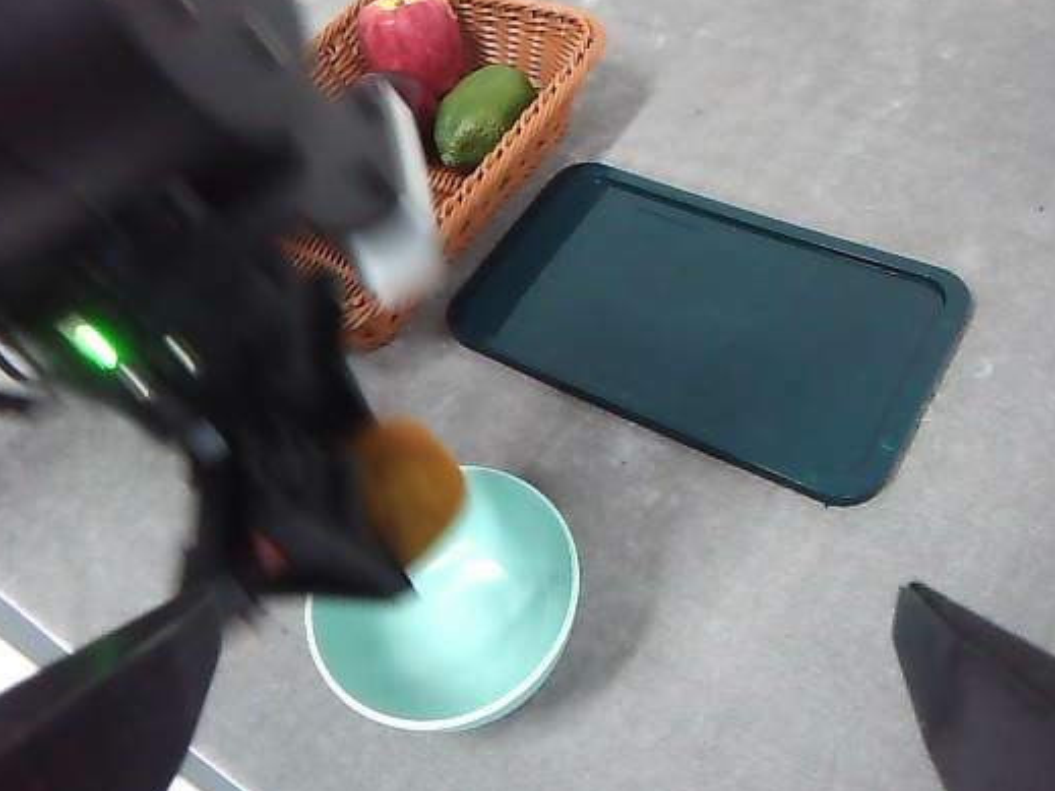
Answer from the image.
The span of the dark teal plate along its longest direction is 27 cm.
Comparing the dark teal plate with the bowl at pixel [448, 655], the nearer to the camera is the bowl.
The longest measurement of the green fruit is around 7 cm.
